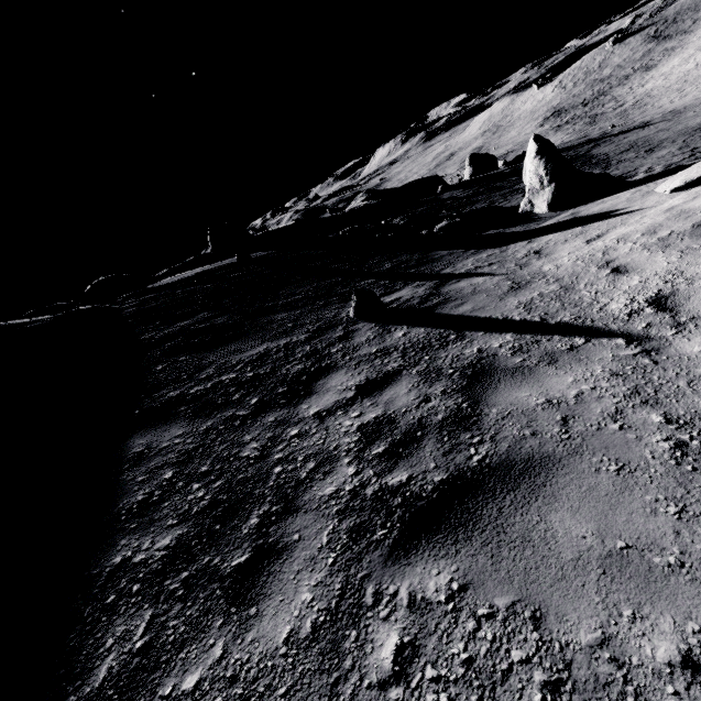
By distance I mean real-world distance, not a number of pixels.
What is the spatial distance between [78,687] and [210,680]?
31.1 inches

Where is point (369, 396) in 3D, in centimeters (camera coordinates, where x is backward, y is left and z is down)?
(-400, -21, 52)

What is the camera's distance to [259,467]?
11.0ft

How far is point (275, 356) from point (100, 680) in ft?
14.0

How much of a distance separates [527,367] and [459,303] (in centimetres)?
254

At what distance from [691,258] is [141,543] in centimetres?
676

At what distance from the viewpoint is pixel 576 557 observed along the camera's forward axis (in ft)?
6.19

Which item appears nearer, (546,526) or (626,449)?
(546,526)

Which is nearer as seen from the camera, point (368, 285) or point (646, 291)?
point (646, 291)

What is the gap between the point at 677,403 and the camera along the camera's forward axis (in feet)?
8.76

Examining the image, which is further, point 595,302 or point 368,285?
point 368,285

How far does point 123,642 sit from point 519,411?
324 centimetres

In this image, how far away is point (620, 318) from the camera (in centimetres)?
407

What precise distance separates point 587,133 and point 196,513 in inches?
2616

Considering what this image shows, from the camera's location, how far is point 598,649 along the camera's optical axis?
5.01 ft

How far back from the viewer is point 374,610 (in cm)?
192

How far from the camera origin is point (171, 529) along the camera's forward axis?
284 cm

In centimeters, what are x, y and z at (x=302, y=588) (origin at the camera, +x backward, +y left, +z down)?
(-215, 30, 145)

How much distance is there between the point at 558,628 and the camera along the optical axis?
5.34 ft

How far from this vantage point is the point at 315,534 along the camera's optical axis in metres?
2.49

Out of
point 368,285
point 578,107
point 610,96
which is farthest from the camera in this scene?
point 578,107

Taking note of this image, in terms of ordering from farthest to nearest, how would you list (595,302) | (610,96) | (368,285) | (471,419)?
1. (610,96)
2. (368,285)
3. (595,302)
4. (471,419)

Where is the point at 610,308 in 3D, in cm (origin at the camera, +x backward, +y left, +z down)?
(-434, -320, -52)
